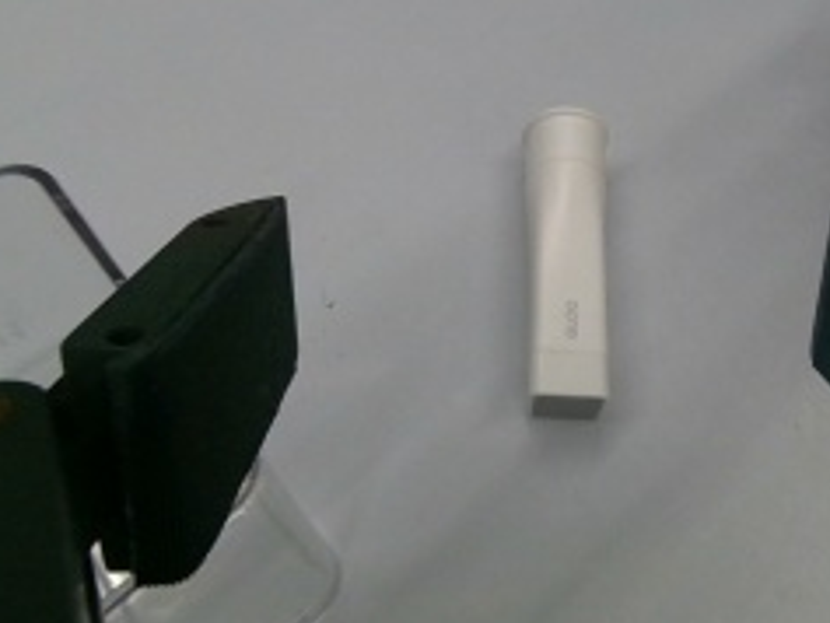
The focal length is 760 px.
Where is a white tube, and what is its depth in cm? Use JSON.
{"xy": [569, 264], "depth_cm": 20.4}
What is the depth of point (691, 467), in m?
0.197
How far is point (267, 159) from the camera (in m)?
0.245
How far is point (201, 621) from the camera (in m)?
0.171
